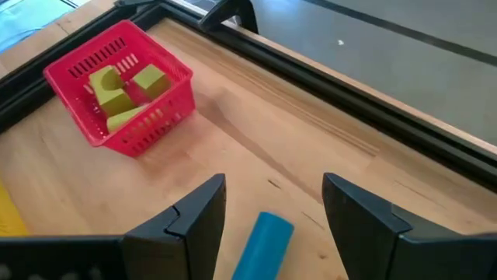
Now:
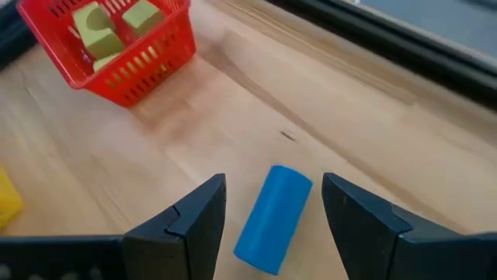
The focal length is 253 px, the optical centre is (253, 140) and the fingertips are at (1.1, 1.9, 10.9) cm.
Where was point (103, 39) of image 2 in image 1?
[116, 98]
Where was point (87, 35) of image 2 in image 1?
[101, 94]
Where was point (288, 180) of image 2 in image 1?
[273, 225]
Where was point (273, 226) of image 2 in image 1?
[261, 265]
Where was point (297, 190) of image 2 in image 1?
[281, 233]
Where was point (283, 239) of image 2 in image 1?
[270, 275]
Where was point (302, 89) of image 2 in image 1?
[286, 143]
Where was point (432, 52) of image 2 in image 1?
[389, 114]
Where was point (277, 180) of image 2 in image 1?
[265, 225]
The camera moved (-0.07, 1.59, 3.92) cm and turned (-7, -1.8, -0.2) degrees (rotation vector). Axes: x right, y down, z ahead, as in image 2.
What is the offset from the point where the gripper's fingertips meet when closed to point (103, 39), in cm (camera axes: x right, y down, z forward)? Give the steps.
In image 1: (116, 98)
Lens distortion: small
Corrected for the turn = (116, 98) rotated by (7, 1.8, 0.2) degrees = (123, 66)
Parallax in y = 66 - 39 = 27 px
Pixels from centre = 66 - 140 = -74 px
Depth = (focal length * move down - pixels from centre * move ahead) / parallax = (253 * 1.59 - (-74) * 3.92) / 27 = (402.27 - (-290.08)) / 27 = 692.35 / 27 = 25.6 cm
Right of the camera: about -15.4 cm
Down from the camera: about -10.3 cm
Offset = (right, down, depth) - fingertips = (-15.4, -10.3, 25.6) - (1.1, 1.9, 10.9) = (-16.5, -12.2, 14.7) cm
Is that point where the fingertips would close? no
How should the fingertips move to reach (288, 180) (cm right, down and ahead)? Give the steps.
In image 1: (273, 225)
Lens distortion: small
Corrected for the turn = (273, 225) rotated by (7, 1.8, 0.2) degrees = (280, 192)
Parallax in y = 192 - 180 = 12 px
Pixels from centre = 192 - 140 = 52 px
Depth = (focal length * move down - pixels from centre * move ahead) / parallax = (253 * 1.59 - 52 * 3.92) / 12 = (402.27 - 203.84) / 12 = 198.43 / 12 = 16.5 cm
Right of the camera = (x - centre x) * depth / focal length = (288 - 253) * 16.5 / 253 = 2.3 cm
Down from the camera = (y - centre y) * depth / focal length = (180 - 140) * 16.5 / 253 = 2.6 cm
Offset = (right, down, depth) - fingertips = (2.3, 2.6, 16.5) - (1.1, 1.9, 10.9) = (1.2, 0.7, 5.6) cm
Is that point where the fingertips would close? no
